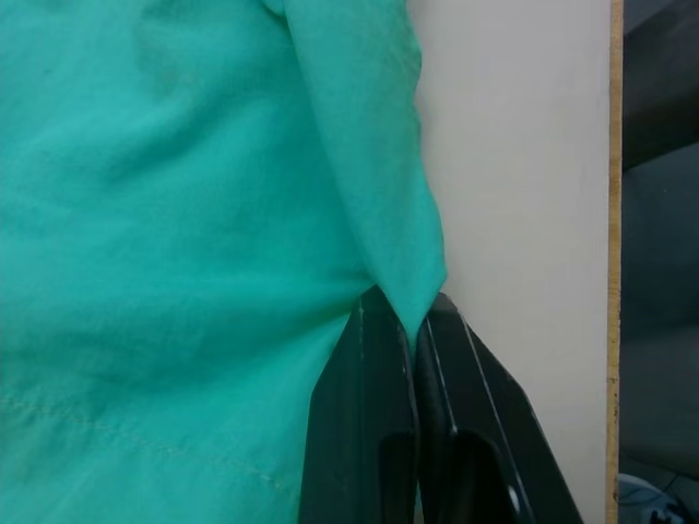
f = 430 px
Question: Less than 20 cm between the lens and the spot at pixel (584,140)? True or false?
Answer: true

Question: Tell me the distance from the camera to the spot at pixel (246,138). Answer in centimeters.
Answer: 9.7 cm

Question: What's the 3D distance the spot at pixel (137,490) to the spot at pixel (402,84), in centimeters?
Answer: 9.9 cm

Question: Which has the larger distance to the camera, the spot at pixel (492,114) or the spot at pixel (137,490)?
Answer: the spot at pixel (492,114)

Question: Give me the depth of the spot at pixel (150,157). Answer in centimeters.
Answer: 9.9 cm

